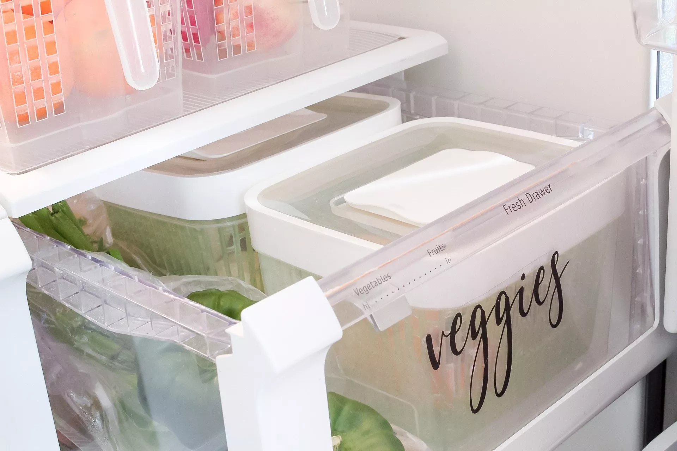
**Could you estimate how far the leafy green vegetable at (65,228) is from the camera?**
867 millimeters

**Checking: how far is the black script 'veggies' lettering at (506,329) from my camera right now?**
779 millimeters

